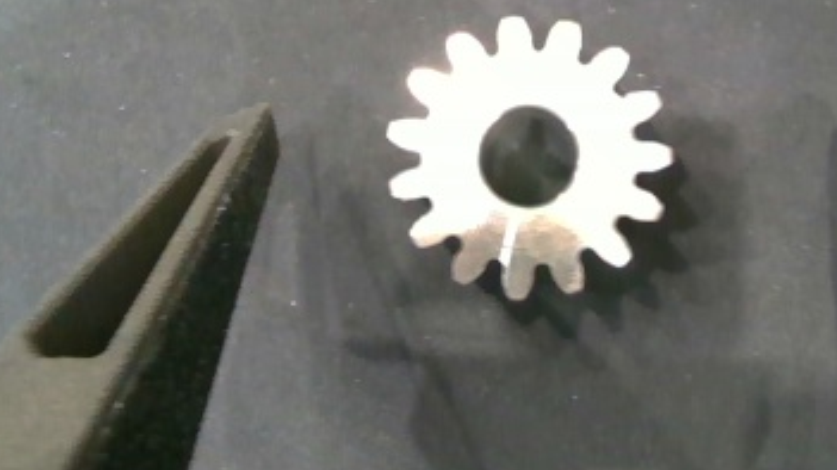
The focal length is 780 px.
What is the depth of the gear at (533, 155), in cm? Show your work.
Actual size ≈ 3.7 cm
Edge pixels: (401, 173), (649, 140)
Size in pixels = √((649 - 401)² + (173 - 140)²) = 250 px
Distance = focal length × actual size / size in pixels = 780 × 3.7 / 250 = 11.5 cm
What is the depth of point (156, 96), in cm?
14.3
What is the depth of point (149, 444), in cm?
7.9
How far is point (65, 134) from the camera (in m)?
0.143
